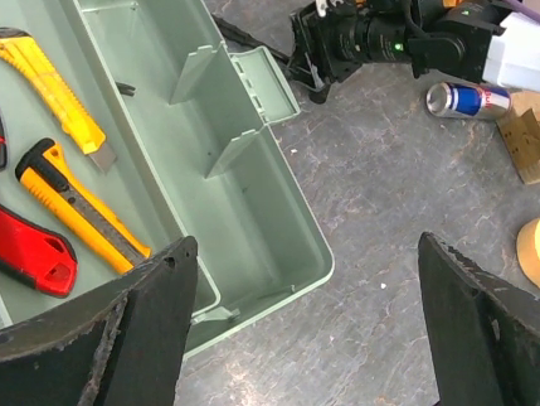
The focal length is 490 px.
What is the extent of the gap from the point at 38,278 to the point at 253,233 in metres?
0.26

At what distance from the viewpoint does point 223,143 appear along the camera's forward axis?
0.57m

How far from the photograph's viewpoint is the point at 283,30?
695mm

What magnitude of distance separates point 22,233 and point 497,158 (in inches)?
26.85

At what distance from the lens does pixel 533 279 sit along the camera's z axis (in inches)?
27.23

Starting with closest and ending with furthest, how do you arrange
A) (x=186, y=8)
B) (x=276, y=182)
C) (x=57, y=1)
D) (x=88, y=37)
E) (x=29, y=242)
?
(x=29, y=242)
(x=88, y=37)
(x=57, y=1)
(x=276, y=182)
(x=186, y=8)

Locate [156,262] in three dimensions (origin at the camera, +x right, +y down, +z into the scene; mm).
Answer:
(-27, 14, 122)

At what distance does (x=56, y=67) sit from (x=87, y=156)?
0.08 m

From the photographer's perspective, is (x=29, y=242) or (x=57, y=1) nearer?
(x=29, y=242)

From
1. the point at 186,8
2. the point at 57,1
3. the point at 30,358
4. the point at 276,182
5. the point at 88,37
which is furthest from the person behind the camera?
the point at 186,8

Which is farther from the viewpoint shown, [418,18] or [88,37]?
[418,18]

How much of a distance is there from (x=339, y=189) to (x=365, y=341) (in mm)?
189

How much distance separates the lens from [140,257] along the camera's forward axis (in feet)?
1.24

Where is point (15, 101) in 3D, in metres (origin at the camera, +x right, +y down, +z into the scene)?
(-0.198, -0.080, 0.399)

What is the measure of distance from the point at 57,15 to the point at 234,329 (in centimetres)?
30.8

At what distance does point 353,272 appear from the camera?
60.1 centimetres

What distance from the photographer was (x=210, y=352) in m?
0.51

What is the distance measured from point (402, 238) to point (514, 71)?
279 millimetres

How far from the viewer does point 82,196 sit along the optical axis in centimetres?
38.0

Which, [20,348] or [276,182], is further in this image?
[276,182]

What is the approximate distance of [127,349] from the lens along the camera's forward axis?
97 millimetres

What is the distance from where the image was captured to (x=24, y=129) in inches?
15.52

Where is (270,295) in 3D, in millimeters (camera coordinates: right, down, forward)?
(1, 94, 510)
